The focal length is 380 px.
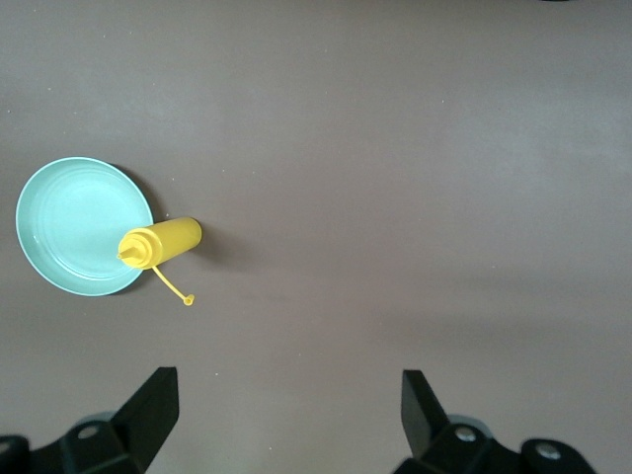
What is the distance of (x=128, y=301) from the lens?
0.577 m

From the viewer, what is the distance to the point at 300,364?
1.910 ft

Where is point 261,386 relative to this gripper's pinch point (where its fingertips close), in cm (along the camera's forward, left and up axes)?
(42.8, 7.8, -17.0)

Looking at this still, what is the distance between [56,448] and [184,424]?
1.903ft

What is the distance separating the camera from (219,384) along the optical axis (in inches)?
23.38

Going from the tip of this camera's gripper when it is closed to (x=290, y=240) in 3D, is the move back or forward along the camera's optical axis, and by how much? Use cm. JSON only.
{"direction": "forward", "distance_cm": 38.6}

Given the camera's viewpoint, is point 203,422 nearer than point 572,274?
No

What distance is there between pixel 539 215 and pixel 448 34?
27.6 cm

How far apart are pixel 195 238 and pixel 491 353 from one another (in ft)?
1.514

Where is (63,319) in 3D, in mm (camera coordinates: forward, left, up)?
(587, 395, -125)

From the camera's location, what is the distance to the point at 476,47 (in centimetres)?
49.9

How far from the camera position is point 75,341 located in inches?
23.32

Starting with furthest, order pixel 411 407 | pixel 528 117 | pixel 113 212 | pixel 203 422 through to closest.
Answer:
1. pixel 203 422
2. pixel 113 212
3. pixel 528 117
4. pixel 411 407

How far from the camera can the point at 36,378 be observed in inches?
23.85

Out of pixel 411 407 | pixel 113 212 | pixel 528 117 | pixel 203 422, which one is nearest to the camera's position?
pixel 411 407

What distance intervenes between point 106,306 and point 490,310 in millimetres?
576

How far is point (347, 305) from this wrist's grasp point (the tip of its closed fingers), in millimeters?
405

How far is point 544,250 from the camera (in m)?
0.539

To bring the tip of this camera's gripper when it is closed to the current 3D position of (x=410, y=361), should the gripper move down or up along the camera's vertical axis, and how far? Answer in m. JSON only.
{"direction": "down", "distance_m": 0.126}

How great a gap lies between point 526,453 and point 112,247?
0.584 metres

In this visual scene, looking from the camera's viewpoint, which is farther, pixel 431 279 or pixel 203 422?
pixel 203 422

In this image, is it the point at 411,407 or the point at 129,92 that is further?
the point at 129,92

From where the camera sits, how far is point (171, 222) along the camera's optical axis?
47.5 cm

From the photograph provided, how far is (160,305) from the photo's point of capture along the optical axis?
57.5 cm

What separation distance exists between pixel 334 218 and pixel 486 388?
1.142ft

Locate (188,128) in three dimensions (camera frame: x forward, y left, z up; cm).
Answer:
(53.0, 18.1, 15.3)

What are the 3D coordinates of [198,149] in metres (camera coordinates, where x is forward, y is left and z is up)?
(0.534, 0.167, 0.125)
